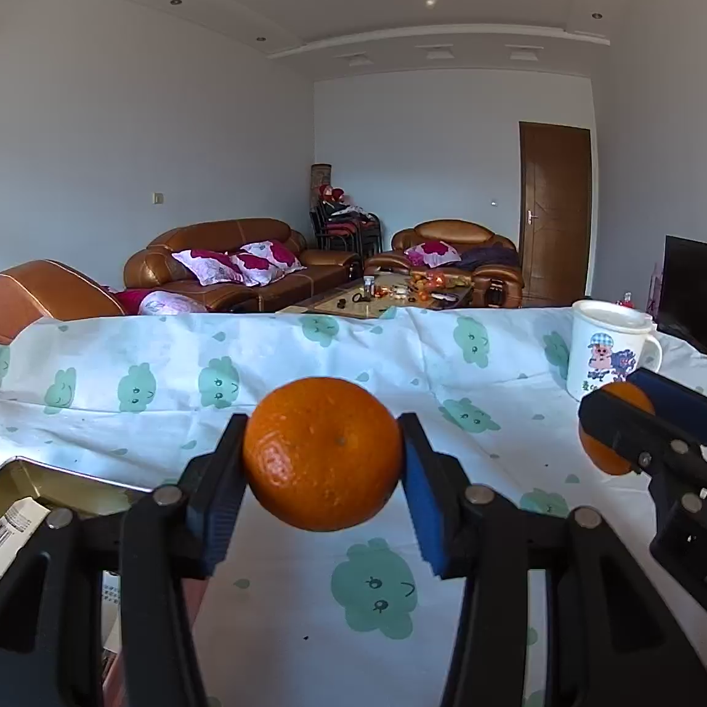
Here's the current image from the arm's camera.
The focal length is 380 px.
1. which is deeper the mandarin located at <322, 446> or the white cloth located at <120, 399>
the white cloth
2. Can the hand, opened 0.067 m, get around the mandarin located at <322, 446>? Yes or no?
yes
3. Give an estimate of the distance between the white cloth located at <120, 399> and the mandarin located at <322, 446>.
0.338 m
